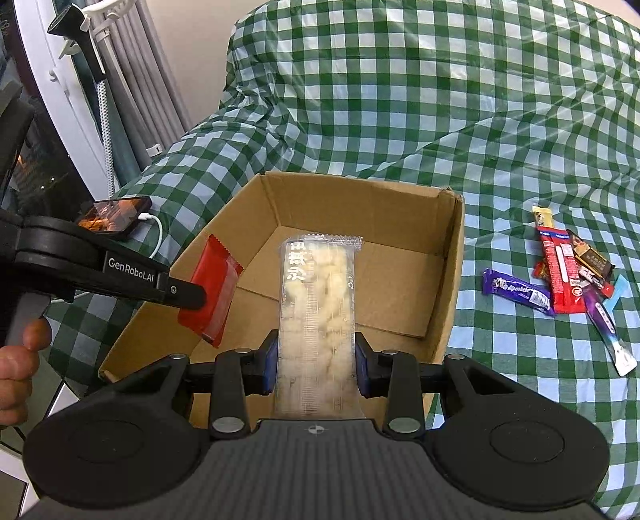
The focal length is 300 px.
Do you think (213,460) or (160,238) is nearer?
(213,460)

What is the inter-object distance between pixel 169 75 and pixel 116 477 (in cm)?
113.6

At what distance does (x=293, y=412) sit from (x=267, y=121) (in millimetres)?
612

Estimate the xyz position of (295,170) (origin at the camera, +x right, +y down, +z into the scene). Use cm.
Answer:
(-4.6, -20.3, 60.3)

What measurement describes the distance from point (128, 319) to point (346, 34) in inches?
24.86

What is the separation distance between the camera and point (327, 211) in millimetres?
416

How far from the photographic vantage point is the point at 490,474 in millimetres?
37

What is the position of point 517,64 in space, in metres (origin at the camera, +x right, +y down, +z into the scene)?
(0.386, -0.392, 0.376)

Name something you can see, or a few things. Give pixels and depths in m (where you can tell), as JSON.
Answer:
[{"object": "purple bar", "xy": [518, 294], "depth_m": 0.323}, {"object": "dark brown bar", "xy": [591, 256]}, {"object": "cardboard box", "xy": [447, 280]}, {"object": "green checked cloth", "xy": [440, 100], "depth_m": 0.483}, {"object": "phone", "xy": [116, 211], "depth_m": 0.356}, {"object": "slim purple stick", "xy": [605, 320]}]

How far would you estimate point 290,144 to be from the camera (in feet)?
1.957

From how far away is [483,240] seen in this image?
41.2 cm

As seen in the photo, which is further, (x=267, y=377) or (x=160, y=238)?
(x=160, y=238)

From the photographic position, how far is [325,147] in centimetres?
61.5

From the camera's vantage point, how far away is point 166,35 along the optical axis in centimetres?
68.6

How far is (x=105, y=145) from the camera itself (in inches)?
23.27

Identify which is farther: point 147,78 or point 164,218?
point 147,78

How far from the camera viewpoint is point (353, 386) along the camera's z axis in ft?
0.384

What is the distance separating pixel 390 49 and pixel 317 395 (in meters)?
0.612
